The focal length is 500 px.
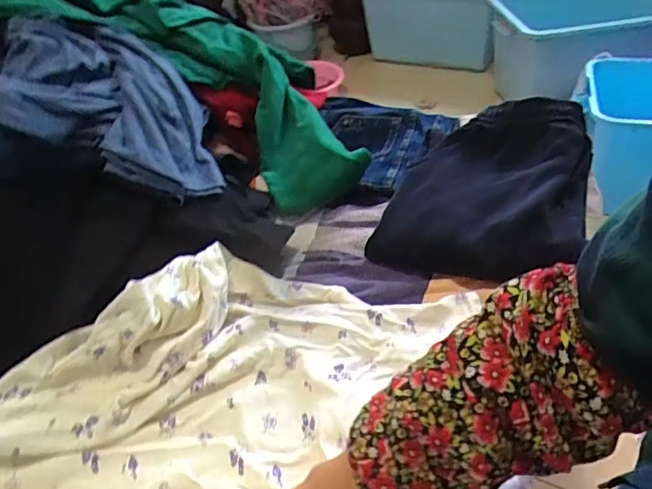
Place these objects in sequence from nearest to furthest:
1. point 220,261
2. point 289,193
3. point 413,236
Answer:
1. point 220,261
2. point 413,236
3. point 289,193

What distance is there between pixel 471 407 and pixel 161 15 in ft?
2.241

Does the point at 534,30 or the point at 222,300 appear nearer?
the point at 222,300

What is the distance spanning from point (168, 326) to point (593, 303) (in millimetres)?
403

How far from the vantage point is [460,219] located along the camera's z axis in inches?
24.88

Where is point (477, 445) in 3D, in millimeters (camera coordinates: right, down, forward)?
(95, 126, 303)

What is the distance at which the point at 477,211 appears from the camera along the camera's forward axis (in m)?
0.633

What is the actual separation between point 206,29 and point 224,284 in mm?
411

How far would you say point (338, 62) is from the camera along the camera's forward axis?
204.4cm

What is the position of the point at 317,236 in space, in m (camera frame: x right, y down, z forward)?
(-0.010, -0.010, 0.679)

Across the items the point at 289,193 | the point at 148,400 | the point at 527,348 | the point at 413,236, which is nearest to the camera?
the point at 527,348

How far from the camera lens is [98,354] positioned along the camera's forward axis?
1.696ft

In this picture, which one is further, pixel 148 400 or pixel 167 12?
pixel 167 12

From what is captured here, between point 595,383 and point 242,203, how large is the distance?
0.471 m

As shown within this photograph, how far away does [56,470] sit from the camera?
47.1 cm

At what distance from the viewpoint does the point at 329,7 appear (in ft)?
6.919

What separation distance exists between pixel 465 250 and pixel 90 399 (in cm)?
43.3

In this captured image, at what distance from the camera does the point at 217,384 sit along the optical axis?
0.499m

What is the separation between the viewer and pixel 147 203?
57.9 cm

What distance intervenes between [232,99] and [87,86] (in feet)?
0.693

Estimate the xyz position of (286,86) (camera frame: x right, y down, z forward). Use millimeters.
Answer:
(-57, -236, 783)

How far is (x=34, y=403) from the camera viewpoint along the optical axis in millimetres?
494

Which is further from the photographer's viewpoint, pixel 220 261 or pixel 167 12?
pixel 167 12
